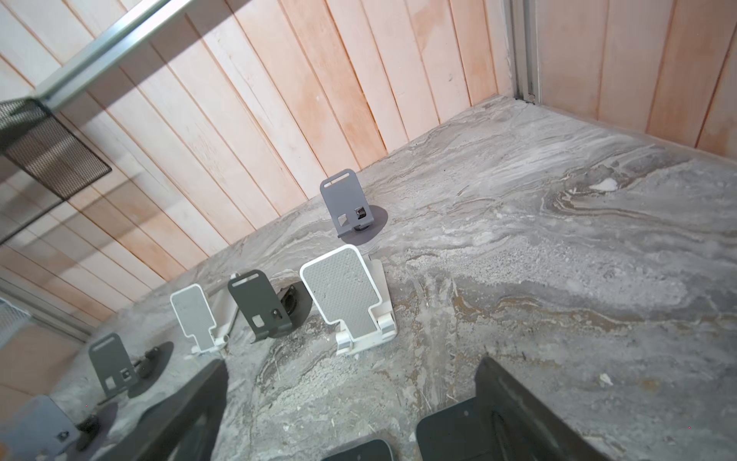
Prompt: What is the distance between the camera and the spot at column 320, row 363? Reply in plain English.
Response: Close to 292 millimetres.

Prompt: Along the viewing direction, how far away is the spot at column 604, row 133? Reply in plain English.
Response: It's roughly 319 millimetres from the lens.

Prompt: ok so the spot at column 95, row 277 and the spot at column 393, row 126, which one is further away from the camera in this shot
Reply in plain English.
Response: The spot at column 95, row 277, it's more distant.

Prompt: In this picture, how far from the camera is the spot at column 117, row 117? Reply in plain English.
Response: 471 millimetres, roughly.

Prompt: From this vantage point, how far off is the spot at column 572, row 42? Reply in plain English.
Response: Depth: 391 millimetres.

